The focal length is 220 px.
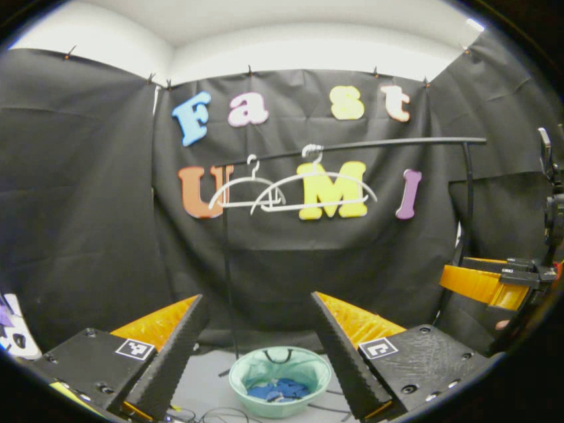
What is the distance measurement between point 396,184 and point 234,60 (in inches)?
69.47

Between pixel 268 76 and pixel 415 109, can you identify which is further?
pixel 268 76

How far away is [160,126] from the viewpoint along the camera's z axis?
0.999 m

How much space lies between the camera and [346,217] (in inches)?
38.21

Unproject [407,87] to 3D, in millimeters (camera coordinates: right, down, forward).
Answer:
(733, -766, 829)

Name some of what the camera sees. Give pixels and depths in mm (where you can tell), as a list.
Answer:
- green laundry hamper (242, 369)
- rail (367, 144): 467 mm

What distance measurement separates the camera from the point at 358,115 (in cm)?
92.5

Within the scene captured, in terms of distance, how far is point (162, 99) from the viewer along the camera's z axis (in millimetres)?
1013

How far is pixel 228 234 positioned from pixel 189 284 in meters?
0.442

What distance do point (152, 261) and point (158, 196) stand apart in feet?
1.317

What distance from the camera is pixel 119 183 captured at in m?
0.785

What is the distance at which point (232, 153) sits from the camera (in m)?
1.003

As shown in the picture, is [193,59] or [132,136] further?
[193,59]

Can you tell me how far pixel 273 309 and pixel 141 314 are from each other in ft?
2.339

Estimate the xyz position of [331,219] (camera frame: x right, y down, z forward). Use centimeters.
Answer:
(23.6, 4.1, 98.3)

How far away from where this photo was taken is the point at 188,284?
1.076m

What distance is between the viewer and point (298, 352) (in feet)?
2.050

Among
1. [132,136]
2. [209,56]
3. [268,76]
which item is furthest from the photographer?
[209,56]
